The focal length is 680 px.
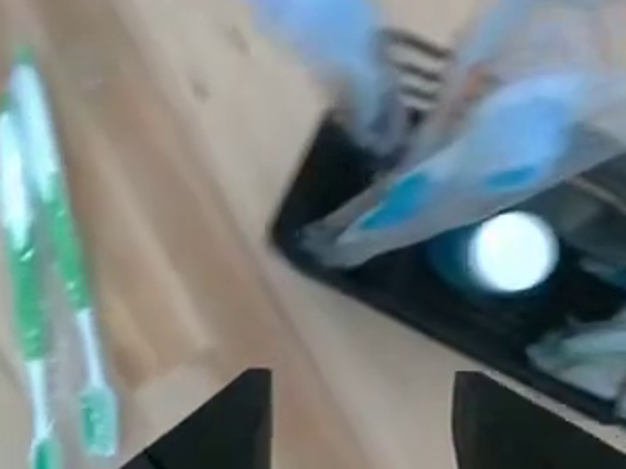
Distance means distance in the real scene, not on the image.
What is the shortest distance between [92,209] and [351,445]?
0.16 meters

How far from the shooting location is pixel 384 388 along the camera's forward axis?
294 mm

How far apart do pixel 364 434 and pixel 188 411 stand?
78 millimetres

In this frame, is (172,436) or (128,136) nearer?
(172,436)

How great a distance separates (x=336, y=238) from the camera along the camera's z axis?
0.23m

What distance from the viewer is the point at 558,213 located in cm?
21.0

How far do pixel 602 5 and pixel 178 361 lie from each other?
0.24 m

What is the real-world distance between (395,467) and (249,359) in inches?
3.14

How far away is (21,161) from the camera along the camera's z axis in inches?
11.82

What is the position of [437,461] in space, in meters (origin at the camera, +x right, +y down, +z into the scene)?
(0.054, 0.099, 0.290)

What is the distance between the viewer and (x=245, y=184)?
303 millimetres

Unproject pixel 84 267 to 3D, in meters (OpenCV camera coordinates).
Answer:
(-0.101, 0.015, 0.297)

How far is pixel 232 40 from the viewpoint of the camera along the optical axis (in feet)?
1.01

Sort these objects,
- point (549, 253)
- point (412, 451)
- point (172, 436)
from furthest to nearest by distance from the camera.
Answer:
point (412, 451) → point (549, 253) → point (172, 436)

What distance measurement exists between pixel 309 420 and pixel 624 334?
5.41 inches

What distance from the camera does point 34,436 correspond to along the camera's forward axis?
299mm

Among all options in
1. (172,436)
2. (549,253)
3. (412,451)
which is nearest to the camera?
(172,436)

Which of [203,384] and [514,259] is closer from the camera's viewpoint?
[514,259]

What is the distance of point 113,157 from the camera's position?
12.08 inches

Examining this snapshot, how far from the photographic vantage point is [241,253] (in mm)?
301

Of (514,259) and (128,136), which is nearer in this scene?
(514,259)

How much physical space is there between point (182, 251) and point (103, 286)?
0.04 meters

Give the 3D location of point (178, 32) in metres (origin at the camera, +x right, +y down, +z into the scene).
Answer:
(-0.061, -0.090, 0.309)
